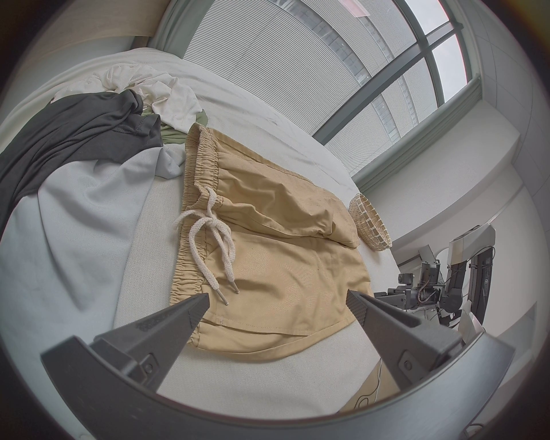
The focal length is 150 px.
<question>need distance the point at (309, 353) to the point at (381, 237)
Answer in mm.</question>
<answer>Just about 452 millimetres.</answer>
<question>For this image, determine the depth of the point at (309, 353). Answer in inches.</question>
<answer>About 6.4 inches from the camera.</answer>
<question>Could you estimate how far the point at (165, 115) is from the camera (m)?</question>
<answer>0.198 metres or so.</answer>
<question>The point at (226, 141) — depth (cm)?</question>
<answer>It's roughly 26.8 centimetres from the lens.</answer>
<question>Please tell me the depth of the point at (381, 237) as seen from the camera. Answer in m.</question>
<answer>0.448 metres from the camera.</answer>
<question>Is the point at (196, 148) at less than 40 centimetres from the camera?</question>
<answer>Yep</answer>
